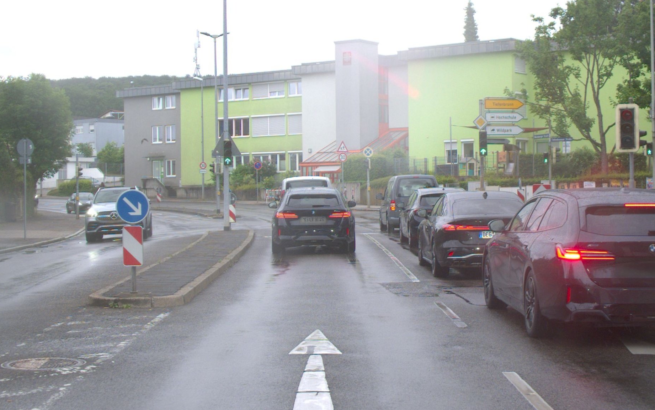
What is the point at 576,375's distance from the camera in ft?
36.4

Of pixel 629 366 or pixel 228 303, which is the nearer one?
pixel 629 366

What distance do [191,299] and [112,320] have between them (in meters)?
1.95

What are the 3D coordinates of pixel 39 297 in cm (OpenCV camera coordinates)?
(-359, 114, 1522)

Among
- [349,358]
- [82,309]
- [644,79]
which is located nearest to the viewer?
[349,358]

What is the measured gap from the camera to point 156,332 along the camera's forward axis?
40.6ft

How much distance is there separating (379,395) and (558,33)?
63481 millimetres

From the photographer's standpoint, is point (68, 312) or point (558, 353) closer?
point (558, 353)

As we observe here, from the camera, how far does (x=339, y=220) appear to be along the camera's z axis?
2685 centimetres

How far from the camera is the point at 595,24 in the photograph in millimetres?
67607

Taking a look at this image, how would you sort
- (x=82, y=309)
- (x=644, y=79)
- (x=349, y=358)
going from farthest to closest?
(x=644, y=79) → (x=82, y=309) → (x=349, y=358)

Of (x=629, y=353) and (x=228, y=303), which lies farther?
(x=228, y=303)

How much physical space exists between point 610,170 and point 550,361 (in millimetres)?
67889

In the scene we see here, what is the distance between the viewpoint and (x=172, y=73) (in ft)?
51.0

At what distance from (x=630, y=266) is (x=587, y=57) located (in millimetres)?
62700

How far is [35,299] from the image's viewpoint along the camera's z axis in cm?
1526

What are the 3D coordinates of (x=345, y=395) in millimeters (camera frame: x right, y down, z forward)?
(126, 1369, 8801)

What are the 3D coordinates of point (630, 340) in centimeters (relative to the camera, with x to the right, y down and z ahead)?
(284, 126, 1141)

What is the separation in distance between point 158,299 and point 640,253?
21.1ft

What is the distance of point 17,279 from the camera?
1531 cm

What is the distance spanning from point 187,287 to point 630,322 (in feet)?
20.8

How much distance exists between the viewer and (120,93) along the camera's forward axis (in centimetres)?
1547

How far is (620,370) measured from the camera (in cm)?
1109
